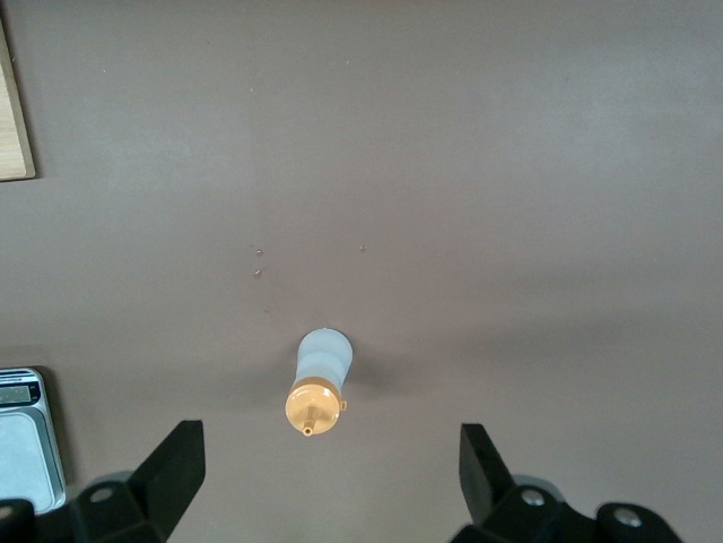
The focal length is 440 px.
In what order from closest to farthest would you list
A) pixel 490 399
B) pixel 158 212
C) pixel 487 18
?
1. pixel 487 18
2. pixel 158 212
3. pixel 490 399

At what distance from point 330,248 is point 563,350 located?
33.9 centimetres

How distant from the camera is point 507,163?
1.772 ft

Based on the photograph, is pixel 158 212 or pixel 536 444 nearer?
pixel 158 212

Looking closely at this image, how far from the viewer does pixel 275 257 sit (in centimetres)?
56.0

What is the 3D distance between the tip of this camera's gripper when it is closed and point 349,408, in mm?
451

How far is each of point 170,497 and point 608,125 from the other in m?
0.595

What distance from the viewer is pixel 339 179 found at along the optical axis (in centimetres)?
54.3

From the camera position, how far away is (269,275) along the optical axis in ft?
1.849

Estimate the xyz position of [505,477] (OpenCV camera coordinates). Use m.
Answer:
(0.037, 0.054, 0.115)

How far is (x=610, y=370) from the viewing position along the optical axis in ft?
1.932

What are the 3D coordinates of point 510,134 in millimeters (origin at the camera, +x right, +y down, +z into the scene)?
(179, -171, 534)

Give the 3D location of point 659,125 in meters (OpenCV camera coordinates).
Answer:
(0.363, -0.182, 0.533)

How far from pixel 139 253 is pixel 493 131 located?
0.471m

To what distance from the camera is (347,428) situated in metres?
0.602

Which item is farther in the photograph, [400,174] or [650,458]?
[650,458]

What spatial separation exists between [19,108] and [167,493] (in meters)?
0.600

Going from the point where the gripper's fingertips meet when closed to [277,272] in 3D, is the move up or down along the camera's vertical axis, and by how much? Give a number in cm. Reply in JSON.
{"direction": "up", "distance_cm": 6.1}

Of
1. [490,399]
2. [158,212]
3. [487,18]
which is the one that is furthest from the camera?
[490,399]

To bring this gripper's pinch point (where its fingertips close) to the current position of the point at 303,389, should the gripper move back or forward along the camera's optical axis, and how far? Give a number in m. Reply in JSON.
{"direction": "forward", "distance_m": 0.260}

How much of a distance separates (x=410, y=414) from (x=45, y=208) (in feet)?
1.785

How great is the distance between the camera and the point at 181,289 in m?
0.566

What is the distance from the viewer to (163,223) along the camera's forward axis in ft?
1.809

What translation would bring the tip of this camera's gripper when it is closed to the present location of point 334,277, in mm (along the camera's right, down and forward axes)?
(-27, -54, 401)

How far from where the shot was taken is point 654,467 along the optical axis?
0.615 meters

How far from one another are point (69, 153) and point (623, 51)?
0.685 metres
